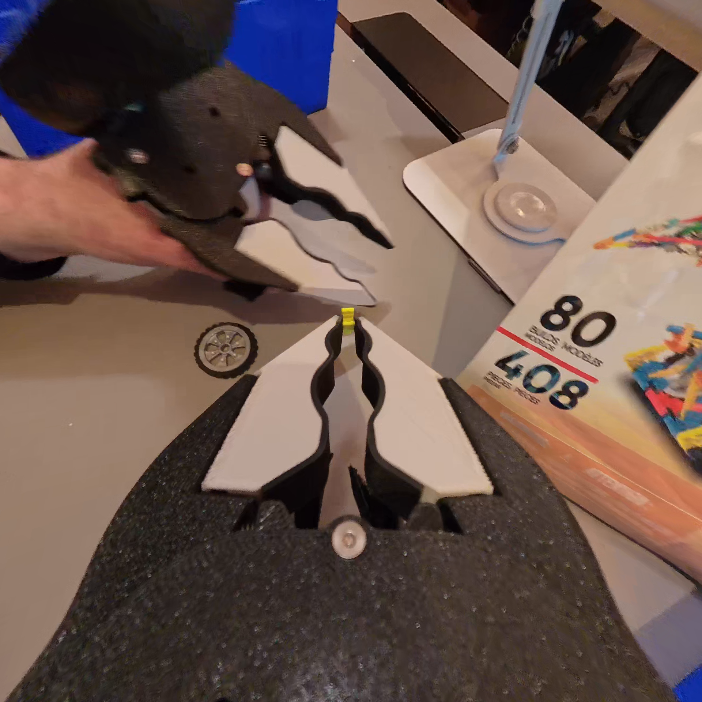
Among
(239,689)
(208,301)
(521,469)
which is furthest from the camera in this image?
(208,301)

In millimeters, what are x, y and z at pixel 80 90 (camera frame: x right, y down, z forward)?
(-84, -81, 92)

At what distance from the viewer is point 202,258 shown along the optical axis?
0.147 metres

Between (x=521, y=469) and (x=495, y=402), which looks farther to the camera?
(x=495, y=402)

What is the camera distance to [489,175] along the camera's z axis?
1.043 ft

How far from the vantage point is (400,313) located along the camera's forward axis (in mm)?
255

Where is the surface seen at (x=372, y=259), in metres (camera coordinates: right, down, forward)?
(0.020, -0.085, 0.274)

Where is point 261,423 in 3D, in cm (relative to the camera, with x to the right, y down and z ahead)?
(-2.4, 1.9, 7.9)

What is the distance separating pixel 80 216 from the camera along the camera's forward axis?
156 millimetres

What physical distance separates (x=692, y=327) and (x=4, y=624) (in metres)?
0.389

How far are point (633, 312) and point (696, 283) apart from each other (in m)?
0.023

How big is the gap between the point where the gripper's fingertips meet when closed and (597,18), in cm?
231.0

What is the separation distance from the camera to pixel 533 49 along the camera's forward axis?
0.740ft

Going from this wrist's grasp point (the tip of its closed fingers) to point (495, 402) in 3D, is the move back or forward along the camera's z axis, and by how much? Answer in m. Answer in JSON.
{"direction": "forward", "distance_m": 0.037}

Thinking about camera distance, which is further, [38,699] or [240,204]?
[240,204]

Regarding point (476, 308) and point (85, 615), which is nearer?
point (85, 615)

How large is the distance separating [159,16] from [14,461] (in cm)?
26.7

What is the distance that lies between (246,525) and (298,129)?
18.9 cm

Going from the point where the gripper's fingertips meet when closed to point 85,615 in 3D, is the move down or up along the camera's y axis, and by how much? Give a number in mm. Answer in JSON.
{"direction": "down", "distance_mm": 56}

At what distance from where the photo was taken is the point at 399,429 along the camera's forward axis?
0.253 ft

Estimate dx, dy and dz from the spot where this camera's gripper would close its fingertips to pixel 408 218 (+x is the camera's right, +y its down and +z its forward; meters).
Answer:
(0.057, -0.118, 0.142)

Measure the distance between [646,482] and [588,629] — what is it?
7.46 inches

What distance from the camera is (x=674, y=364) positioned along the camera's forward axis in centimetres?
14.4

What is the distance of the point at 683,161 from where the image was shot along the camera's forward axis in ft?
0.380

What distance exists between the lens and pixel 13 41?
0.082m

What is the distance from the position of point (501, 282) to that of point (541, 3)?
0.611 feet

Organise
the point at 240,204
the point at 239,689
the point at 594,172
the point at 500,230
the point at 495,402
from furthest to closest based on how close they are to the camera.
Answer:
the point at 594,172, the point at 500,230, the point at 495,402, the point at 240,204, the point at 239,689
